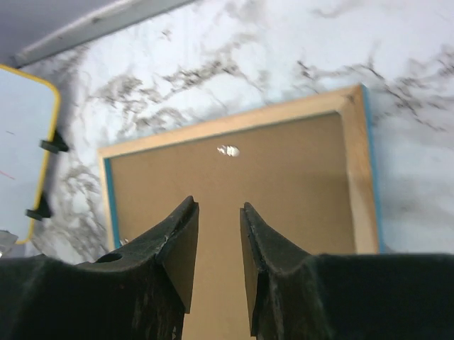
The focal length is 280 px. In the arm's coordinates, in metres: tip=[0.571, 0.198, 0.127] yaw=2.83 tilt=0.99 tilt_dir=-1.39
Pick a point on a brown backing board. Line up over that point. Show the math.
Brown backing board: pixel (301, 168)
Where the gripper would land: (296, 190)
Offset right in the picture ≈ 0.007 m
Offset up in the picture ≈ 0.018 m
Picture right, in the arm's axes = (cos(yaw), sin(yaw)) = (cos(2.83), sin(2.83)) = (-0.952, 0.307)
Picture up, in the arm's axes = (-sin(yaw), cos(yaw)) = (-0.307, -0.952)
Move = offset right × picture right + offset up × picture up = 0.007 × (-0.952, 0.307) + 0.018 × (-0.307, -0.952) = (-0.012, -0.015) m
Goal = tip + move = (0.571, 0.198) + (-0.012, -0.015) = (0.559, 0.183) m
Distance to move = √((-0.012)² + (-0.015)²) = 0.019 m
Lined up before moving (within 0.02 m)? 0.019 < 0.02, so yes
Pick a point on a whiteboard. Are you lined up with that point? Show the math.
Whiteboard: pixel (29, 98)
Where the gripper would land: (296, 190)
Offset right in the picture ≈ -0.399 m
Offset up in the picture ≈ 0.124 m
Picture right, in the arm's axes = (cos(yaw), sin(yaw)) = (cos(2.83), sin(2.83)) = (-0.952, 0.307)
Picture up, in the arm's axes = (-sin(yaw), cos(yaw)) = (-0.307, -0.952)
Move = offset right × picture right + offset up × picture up = -0.399 × (-0.952, 0.307) + 0.124 × (-0.307, -0.952) = (0.342, -0.241) m
Goal = tip + move = (0.571, 0.198) + (0.342, -0.241) = (0.913, -0.043) m
Distance to move = √(0.342² + (-0.241)²) = 0.418 m
Lined up (within 0.02 m)? 0.418 ≥ 0.02, so no
